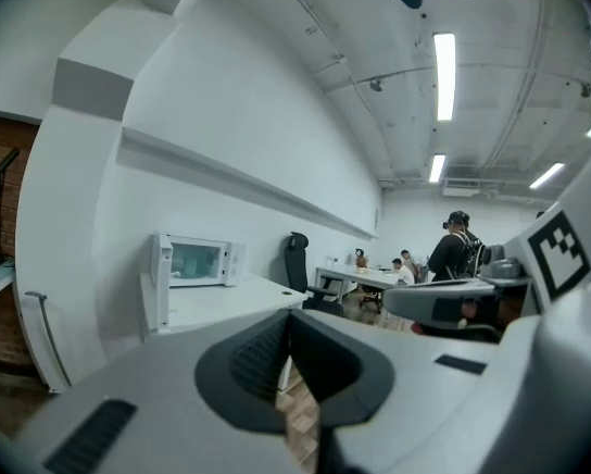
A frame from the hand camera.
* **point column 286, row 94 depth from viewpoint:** 118.5 centimeters
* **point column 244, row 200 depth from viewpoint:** 120.7 centimeters
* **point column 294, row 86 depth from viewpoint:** 125.5 centimeters
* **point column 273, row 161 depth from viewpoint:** 118.0 centimeters
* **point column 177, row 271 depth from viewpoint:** 68.5 centimeters
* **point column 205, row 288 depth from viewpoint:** 75.6 centimeters
